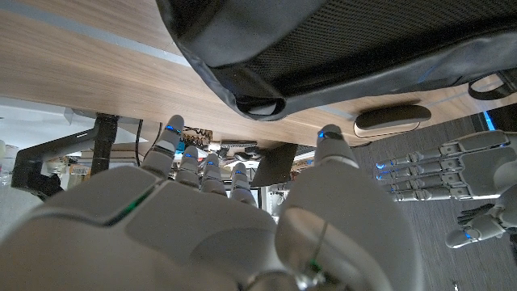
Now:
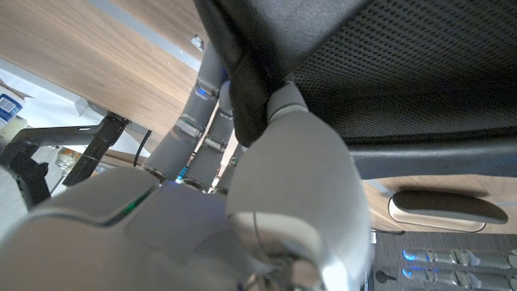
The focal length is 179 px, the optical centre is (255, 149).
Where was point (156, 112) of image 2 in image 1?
[147, 104]
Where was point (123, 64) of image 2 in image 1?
[111, 72]
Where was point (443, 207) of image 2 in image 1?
[389, 118]
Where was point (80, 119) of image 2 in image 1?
[72, 126]
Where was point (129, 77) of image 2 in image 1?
[118, 81]
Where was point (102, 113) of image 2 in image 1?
[92, 116]
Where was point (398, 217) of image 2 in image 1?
[362, 134]
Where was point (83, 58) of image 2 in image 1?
[69, 75]
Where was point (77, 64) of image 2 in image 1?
[63, 81]
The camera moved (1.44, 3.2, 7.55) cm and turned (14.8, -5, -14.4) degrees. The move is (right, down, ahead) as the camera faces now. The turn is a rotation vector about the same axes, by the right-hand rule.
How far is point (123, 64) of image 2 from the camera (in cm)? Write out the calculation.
Match in image 1: (111, 72)
Lens distortion: small, but non-square pixels can throw off triangulation
Depth by eye ≈ 28.0 cm
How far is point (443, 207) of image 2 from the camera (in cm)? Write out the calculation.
Match in image 1: (389, 118)
Lens distortion: small
Corrected for the turn = (389, 118) rotated by (-14.8, 5, 14.4) degrees = (415, 203)
Parallax in x = 415 − 443 = -28 px
Pixels from centre = 415 − 255 = 160 px
Depth = (focal length × move right − pixels from centre × move ahead) ÷ parallax = (179 × 1.44 − 160 × 7.55) ÷ (-28) = (257.76 − 1208) ÷ (-28) = -950.24 ÷ (-28) = 33.9 cm
